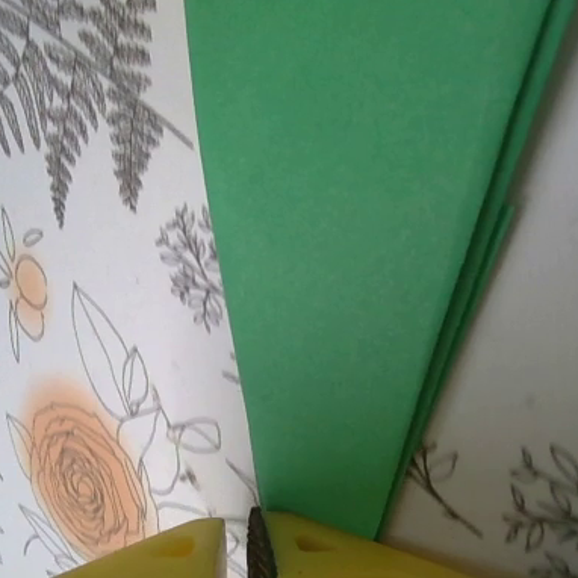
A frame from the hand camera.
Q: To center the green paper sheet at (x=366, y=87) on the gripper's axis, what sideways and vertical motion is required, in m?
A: 0.013 meters to the right / 0.067 meters up.
